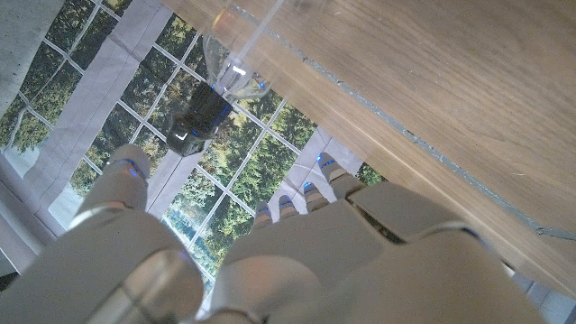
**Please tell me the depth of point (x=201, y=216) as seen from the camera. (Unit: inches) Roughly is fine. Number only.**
22

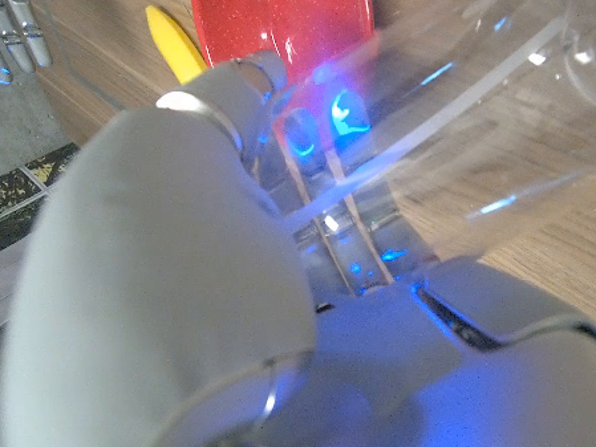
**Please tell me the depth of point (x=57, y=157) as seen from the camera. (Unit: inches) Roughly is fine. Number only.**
34

